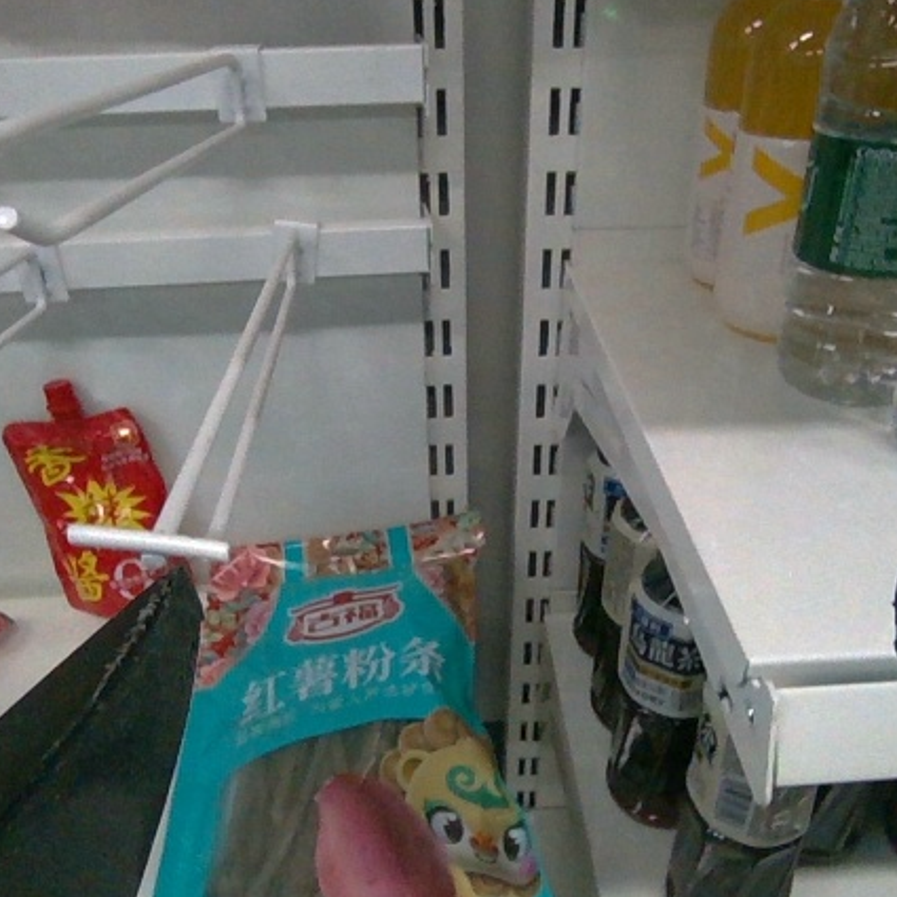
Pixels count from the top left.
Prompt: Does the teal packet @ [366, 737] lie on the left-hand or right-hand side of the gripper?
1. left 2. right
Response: 1. left

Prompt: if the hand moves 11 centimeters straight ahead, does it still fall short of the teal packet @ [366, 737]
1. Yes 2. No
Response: 1. Yes

